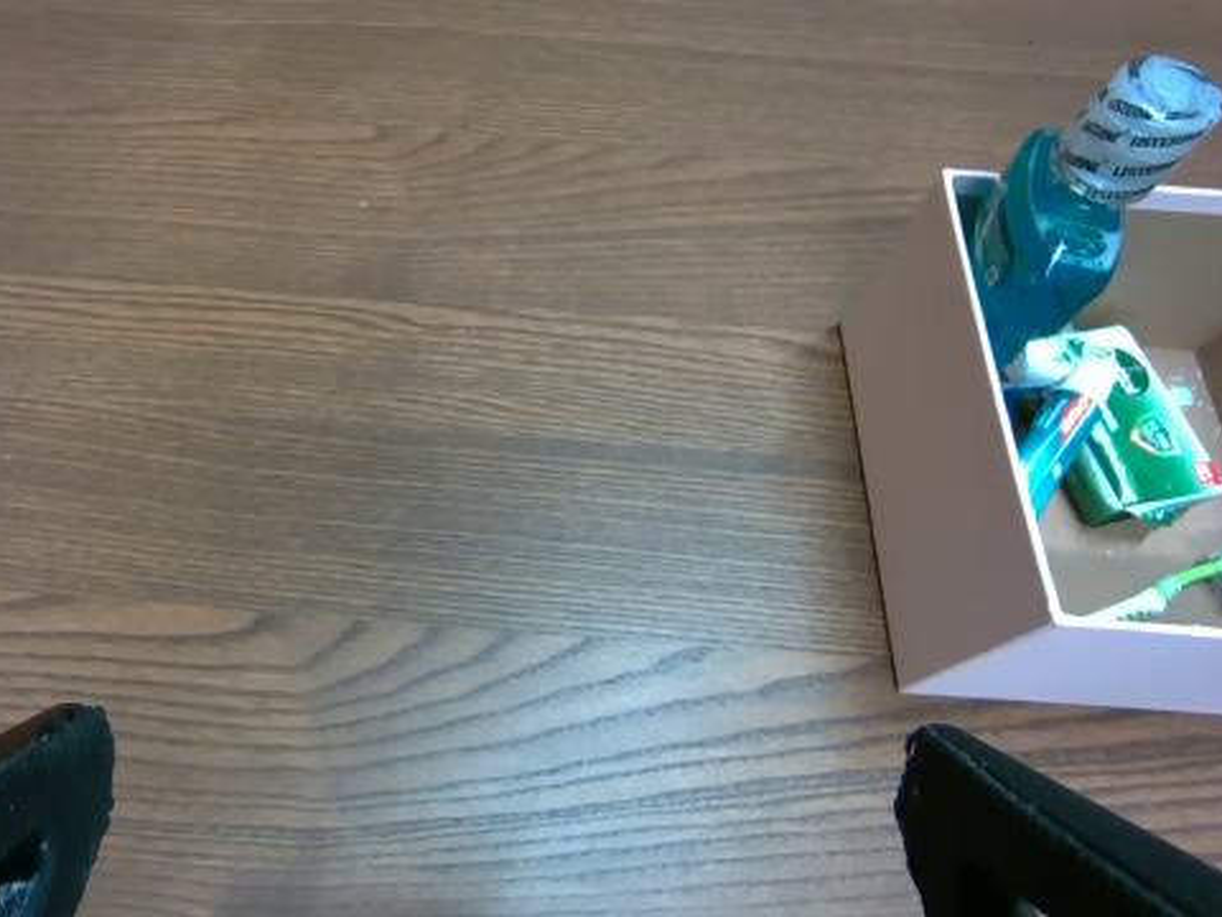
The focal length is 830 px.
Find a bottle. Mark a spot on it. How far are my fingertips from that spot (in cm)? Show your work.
Where the fingertips would meet: pixel (493, 754), depth ≈ 9.5 cm
Bottle: pixel (1085, 169), depth ≈ 26.1 cm
Forward = object depth - fingertip depth = 26.1 - 9.5 = 16.6 cm
Right of the fingertips ≈ 18.7 cm
Down from the fingertips ≈ -12.7 cm
Total distance = √(forward² + right² + down²) = √(16.6² + 18.7² + (-12.7)²) = 28.0 cm
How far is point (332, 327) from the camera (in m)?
0.401
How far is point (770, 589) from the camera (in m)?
0.351
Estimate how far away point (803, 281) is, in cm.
42.8
